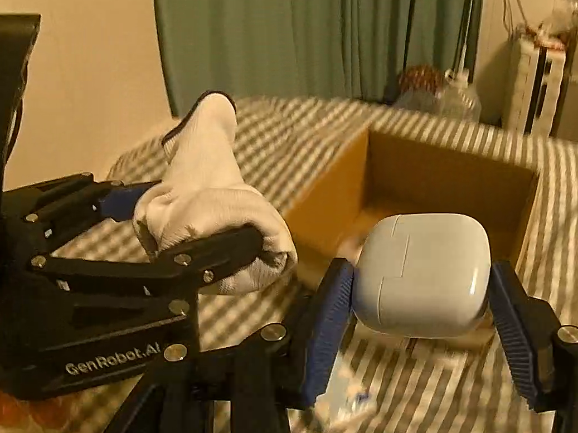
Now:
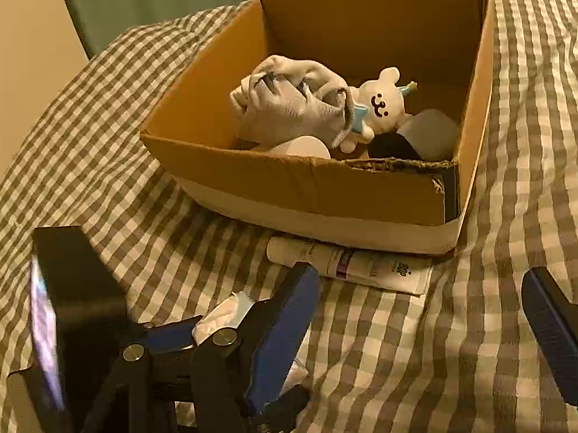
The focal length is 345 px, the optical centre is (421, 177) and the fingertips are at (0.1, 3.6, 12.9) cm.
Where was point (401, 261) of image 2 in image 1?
[448, 350]
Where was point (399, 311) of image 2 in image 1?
[445, 378]
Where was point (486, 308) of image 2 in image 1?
[502, 383]
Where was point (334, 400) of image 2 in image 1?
[401, 423]
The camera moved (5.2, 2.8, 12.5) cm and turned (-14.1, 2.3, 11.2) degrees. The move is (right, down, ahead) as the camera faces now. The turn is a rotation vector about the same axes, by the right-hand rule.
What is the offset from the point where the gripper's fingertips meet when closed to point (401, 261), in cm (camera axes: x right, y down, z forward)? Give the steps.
Same point in image 1: (448, 350)
Lens distortion: too large to triangulate
Depth by eye: about 21.4 cm
Right of the camera = (x - centre x) * depth / focal length = (401 - 421) * 21.4 / 345 = -1.2 cm
Down from the camera = (y - centre y) * depth / focal length = (261 - 177) * 21.4 / 345 = 5.2 cm
Offset = (right, down, depth) - fingertips = (-1.2, 5.2, 21.4) - (0.1, 3.6, 12.9) = (-1.3, 1.6, 8.5) cm
If I closed now, would that point be between the fingertips? no
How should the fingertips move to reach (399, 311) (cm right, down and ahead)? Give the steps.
Same point in image 1: (445, 378)
Lens distortion: too large to triangulate
Depth by eye: about 19.2 cm
Right of the camera: about -1.3 cm
Down from the camera: about 7.9 cm
Offset = (right, down, depth) - fingertips = (-1.3, 7.9, 19.2) - (0.1, 3.6, 12.9) = (-1.4, 4.3, 6.3) cm
If I closed now, would that point be between the fingertips? no
